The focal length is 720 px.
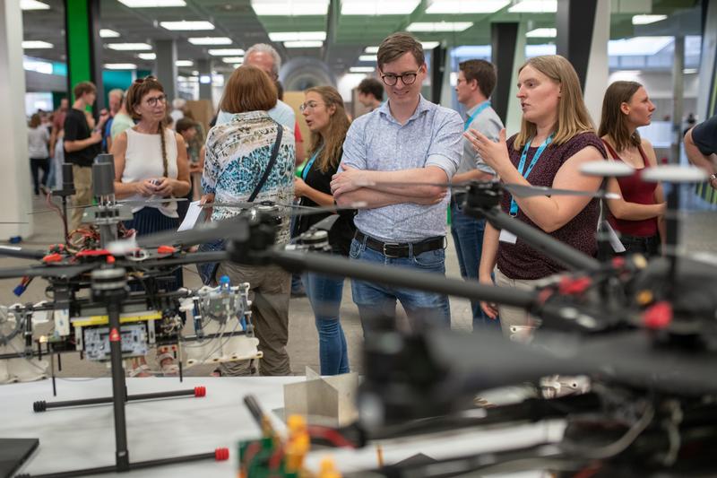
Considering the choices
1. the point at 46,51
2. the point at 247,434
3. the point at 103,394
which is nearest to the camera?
the point at 247,434

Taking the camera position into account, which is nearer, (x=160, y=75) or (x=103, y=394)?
(x=103, y=394)

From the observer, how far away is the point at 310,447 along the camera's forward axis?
3.67 feet

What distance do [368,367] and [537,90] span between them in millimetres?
1744

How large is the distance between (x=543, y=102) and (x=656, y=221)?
1.08 metres

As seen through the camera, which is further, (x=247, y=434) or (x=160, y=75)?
(x=160, y=75)

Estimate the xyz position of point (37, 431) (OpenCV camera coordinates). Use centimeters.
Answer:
(-95, 57, 212)

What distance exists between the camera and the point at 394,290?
2.53 meters

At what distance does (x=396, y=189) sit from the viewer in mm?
2316

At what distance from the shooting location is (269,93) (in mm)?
2912

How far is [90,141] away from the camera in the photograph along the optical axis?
7125 mm

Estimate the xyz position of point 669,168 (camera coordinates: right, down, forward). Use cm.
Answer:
(40, -9, 92)

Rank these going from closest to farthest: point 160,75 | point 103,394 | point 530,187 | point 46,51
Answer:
1. point 530,187
2. point 103,394
3. point 160,75
4. point 46,51

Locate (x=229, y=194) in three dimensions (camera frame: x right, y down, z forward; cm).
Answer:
(-51, -18, 282)

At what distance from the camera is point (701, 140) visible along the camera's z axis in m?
3.25

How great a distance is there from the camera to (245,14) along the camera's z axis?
11.5m

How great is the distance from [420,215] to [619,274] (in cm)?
139

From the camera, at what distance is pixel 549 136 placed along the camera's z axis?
232 cm

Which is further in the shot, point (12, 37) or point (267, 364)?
point (12, 37)

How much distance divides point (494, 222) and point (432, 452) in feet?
1.97

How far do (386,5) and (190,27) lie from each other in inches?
197

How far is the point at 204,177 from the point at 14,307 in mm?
1217

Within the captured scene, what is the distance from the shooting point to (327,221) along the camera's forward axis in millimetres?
1862
